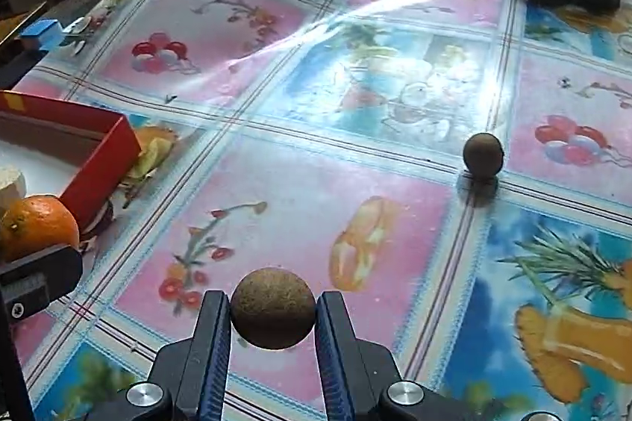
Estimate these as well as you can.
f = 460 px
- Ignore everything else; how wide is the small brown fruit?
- roughly 2.2 cm
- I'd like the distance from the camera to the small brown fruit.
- roughly 11.4 cm
